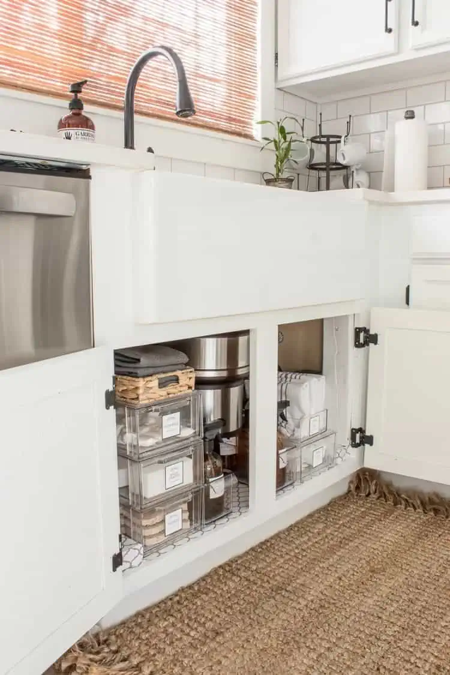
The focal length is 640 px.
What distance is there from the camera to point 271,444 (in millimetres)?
1972

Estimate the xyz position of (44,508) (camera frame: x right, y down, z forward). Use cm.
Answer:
(-34, 32, 121)

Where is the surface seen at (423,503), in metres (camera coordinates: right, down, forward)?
(0.74, 0.62, 2.39)

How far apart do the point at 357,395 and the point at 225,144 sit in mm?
1095

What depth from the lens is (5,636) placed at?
112 cm

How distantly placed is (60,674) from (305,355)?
145cm

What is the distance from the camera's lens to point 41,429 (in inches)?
47.1

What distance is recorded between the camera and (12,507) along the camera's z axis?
3.72 feet

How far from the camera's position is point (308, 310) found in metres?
2.10

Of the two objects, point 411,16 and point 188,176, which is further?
point 411,16

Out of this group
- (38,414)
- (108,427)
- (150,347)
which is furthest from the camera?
(150,347)

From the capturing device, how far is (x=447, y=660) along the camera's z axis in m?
1.47

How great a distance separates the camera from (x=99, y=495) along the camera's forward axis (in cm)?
140

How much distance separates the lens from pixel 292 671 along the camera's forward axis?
143cm

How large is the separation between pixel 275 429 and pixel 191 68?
4.58ft

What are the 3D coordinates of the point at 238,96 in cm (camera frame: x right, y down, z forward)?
(5, -98, 261)

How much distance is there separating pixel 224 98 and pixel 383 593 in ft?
6.19

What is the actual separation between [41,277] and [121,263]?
23 cm

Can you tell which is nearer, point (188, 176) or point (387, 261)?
point (188, 176)

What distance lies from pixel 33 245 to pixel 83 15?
3.69ft

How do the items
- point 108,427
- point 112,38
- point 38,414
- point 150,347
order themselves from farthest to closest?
1. point 112,38
2. point 150,347
3. point 108,427
4. point 38,414

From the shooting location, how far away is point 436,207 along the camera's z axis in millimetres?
2330

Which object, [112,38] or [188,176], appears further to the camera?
[112,38]
